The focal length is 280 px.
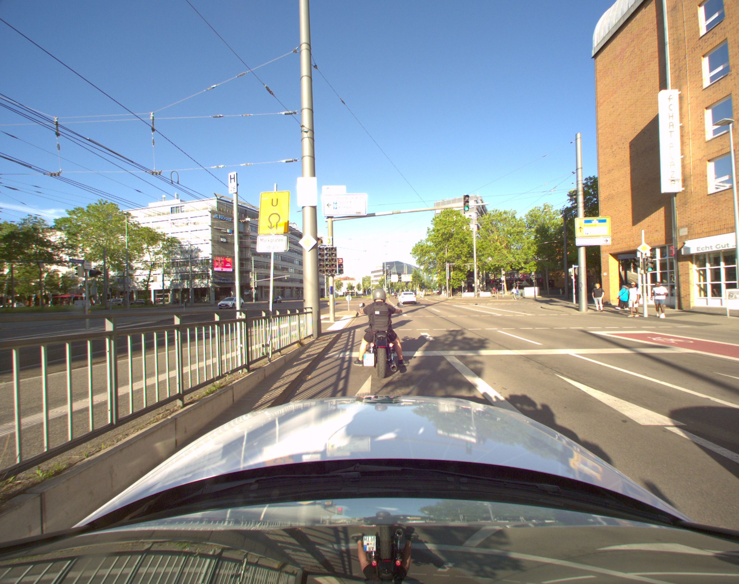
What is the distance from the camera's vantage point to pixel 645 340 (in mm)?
8166

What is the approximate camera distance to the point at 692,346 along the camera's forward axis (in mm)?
7165

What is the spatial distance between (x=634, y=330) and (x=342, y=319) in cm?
1246

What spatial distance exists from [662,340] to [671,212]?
13789mm

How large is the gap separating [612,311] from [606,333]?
32.7ft

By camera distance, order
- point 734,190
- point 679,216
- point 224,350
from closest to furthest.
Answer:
1. point 224,350
2. point 734,190
3. point 679,216

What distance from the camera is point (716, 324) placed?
11.0 metres

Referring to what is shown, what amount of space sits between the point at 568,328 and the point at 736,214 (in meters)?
11.4

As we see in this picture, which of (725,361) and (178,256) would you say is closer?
(725,361)

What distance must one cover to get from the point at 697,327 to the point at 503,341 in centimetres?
900

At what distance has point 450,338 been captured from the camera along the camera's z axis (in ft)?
29.3

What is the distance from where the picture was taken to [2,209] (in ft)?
60.3

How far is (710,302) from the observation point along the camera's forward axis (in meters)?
14.7

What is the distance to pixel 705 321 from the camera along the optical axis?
38.6 feet

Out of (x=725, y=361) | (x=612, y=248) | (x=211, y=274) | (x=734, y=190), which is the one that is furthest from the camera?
(x=211, y=274)

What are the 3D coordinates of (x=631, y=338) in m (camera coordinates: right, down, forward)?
(7.90, 1.45, 8.52)

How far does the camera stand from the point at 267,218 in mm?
5467

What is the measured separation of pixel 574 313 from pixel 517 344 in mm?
12380

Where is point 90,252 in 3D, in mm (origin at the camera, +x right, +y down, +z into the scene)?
(-50660, -6656, 49361)

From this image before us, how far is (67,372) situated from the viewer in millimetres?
4620

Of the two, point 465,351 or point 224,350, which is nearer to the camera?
point 224,350

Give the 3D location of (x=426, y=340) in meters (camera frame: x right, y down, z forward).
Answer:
(1.59, 1.54, 8.54)

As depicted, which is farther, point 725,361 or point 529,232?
point 529,232
